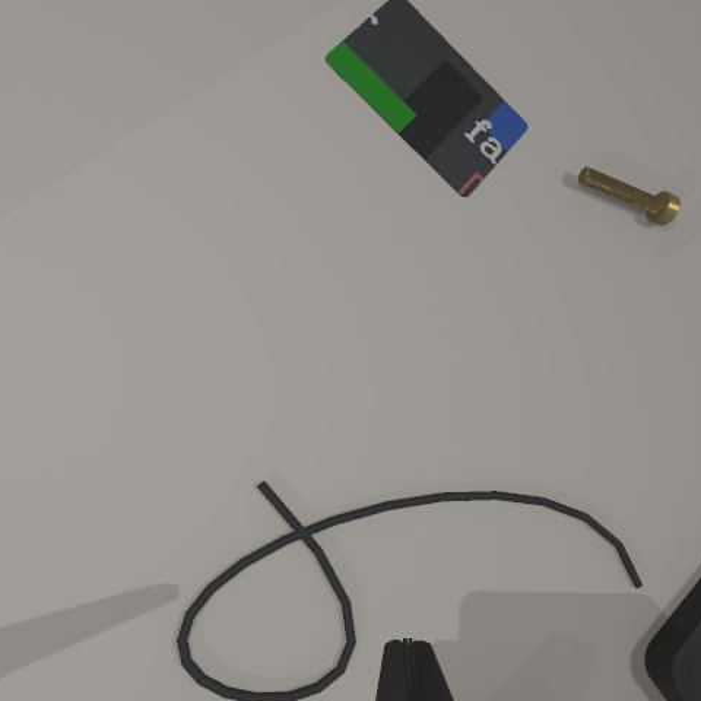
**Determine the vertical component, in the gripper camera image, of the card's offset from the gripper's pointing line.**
17.5 cm up in the tool frame.

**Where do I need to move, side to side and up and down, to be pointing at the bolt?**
That's 12.7 cm to the right and 12.8 cm up.

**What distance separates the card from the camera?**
27.2 cm or so.

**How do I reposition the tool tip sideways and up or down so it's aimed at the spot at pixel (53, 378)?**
Shift 11.7 cm to the left and 5.5 cm up.

